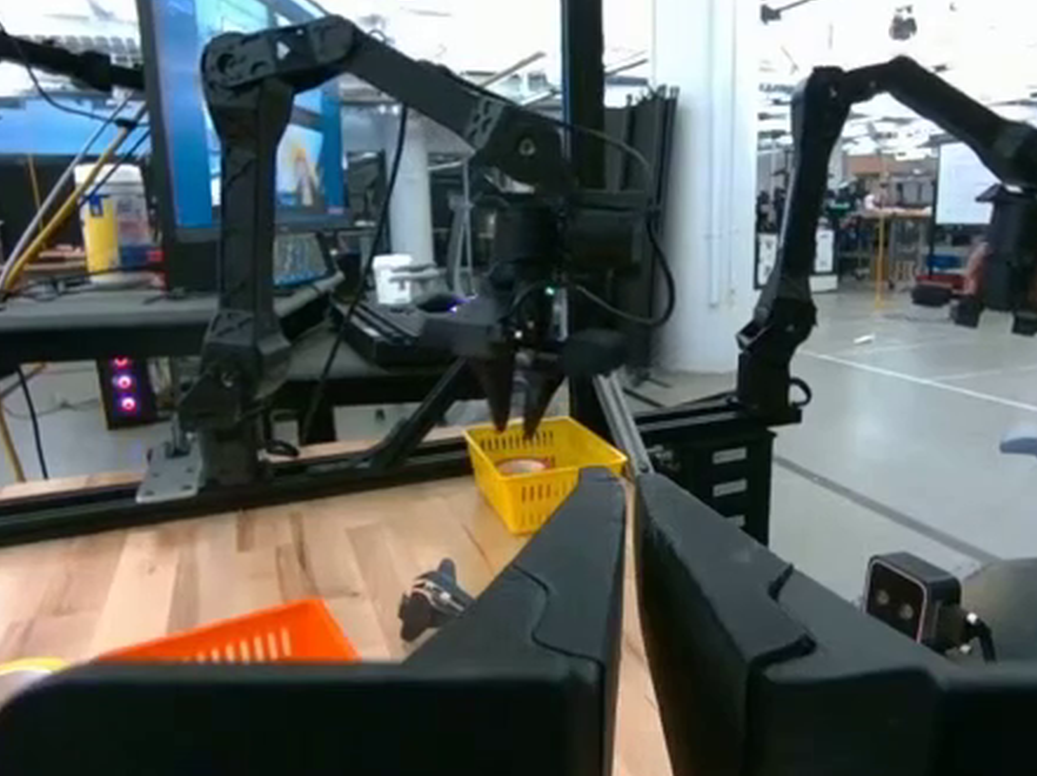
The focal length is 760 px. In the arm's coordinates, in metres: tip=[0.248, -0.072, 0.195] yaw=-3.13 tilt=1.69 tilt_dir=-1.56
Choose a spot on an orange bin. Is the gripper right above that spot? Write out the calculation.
Orange bin: pixel (233, 638)
Where the gripper would land: below the picture
Offset right in the picture ≈ -0.185 m
Offset up in the picture ≈ 0.252 m
Picture right, in the arm's axes = (cos(yaw), sin(yaw)) = (cos(-3.13), sin(-3.13)) = (-1.000, -0.012)
Picture up, in the arm's axes = (-sin(yaw), cos(yaw)) = (0.012, -1.000)
Move = offset right × picture right + offset up × picture up = -0.185 × (-1.000, -0.012) + 0.252 × (0.012, -1.000) = (0.188, -0.250) m
Target = tip + move = (0.248, -0.072) + (0.188, -0.250) = (0.436, -0.322) m
Length of the move = √(0.188² + (-0.250)²) = 0.313 m
Lined up (within 0.02 m)? 0.313 ≥ 0.02, so no
